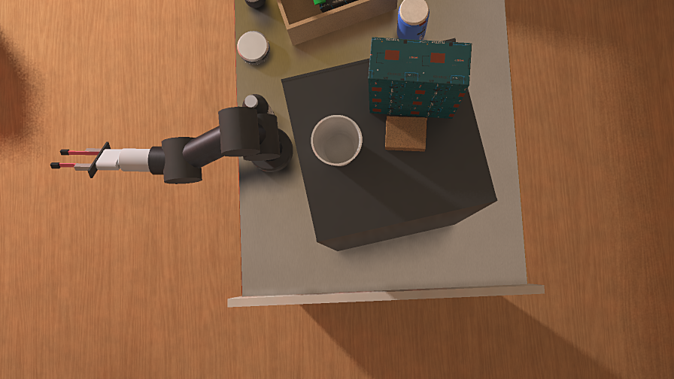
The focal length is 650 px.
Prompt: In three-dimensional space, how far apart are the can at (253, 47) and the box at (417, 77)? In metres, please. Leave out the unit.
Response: 0.91

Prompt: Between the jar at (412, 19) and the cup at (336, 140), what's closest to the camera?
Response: cup

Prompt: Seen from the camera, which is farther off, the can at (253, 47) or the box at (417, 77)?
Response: can

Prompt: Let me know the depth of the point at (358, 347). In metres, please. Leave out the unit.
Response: 2.56

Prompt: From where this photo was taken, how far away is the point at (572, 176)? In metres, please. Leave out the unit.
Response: 2.59

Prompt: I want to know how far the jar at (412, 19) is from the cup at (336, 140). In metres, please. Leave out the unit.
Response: 0.62

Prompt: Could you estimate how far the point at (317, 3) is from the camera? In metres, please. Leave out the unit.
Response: 1.67

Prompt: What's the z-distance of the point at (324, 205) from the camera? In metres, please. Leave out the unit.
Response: 1.10

